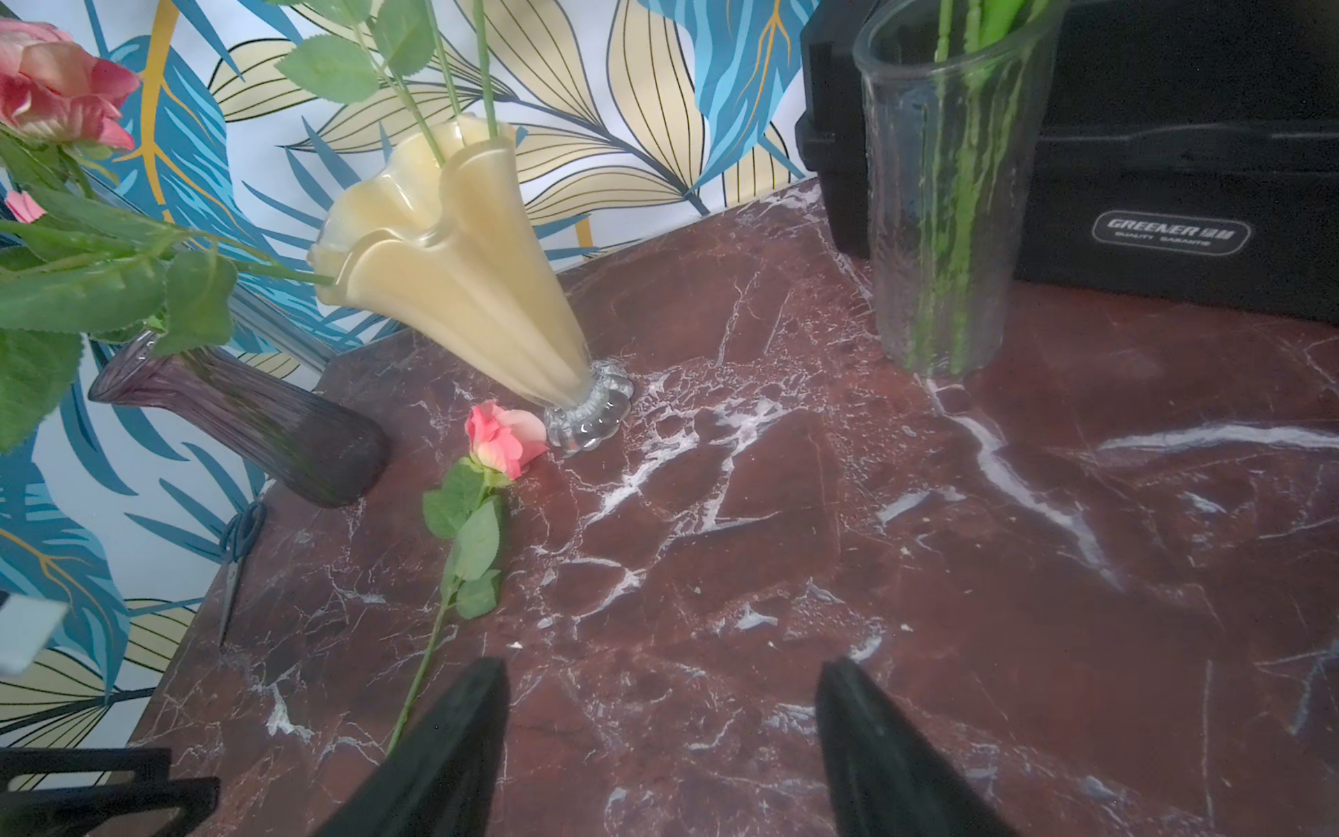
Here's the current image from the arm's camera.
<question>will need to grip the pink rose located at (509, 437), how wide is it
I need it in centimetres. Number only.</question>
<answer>7.0</answer>
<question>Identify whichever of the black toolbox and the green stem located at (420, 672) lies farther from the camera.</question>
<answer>green stem</answer>
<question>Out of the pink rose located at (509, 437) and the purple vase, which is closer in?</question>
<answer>pink rose</answer>
